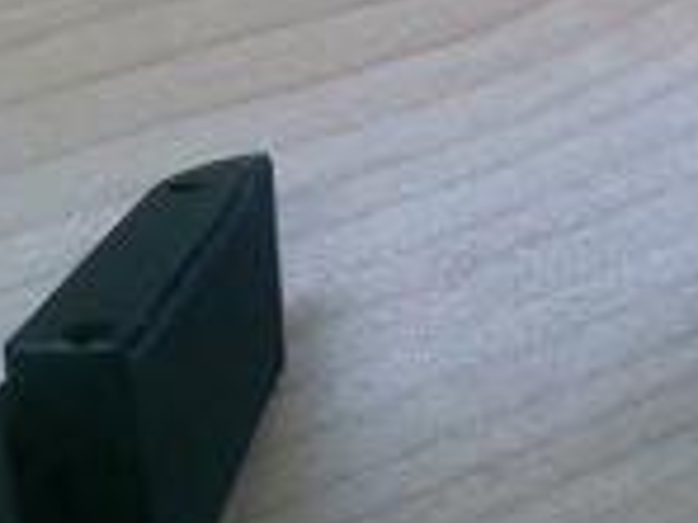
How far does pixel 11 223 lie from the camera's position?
0.126 meters

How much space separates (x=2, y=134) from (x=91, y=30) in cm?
1.8

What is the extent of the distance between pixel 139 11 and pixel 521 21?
1.97 inches

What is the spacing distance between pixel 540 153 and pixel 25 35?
0.068 metres

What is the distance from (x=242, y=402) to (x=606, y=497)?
0.042 metres

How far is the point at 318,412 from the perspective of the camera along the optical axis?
114mm

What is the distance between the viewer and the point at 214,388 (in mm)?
82

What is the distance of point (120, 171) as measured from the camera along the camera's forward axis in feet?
0.419

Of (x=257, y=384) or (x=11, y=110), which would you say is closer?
(x=257, y=384)

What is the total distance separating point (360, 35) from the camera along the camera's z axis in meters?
0.133

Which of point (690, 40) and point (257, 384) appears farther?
point (690, 40)

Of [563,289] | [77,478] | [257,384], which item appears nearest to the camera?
[77,478]

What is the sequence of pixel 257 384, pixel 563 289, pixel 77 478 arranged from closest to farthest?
pixel 77 478, pixel 257 384, pixel 563 289

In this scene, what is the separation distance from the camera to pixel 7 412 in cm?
7.1

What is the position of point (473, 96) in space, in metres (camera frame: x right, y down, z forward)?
(0.016, -0.021, 0.127)

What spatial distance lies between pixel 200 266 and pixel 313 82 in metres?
0.057

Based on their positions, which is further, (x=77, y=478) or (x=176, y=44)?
(x=176, y=44)

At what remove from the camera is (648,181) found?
12.1 centimetres

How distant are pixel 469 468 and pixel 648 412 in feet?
0.067

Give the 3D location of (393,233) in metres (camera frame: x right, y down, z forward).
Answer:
(0.006, -0.003, 0.121)

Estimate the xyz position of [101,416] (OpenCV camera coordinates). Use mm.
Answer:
(-15, 10, 69)

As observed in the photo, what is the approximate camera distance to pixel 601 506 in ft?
0.351

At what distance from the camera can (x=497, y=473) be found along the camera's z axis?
10.9 centimetres
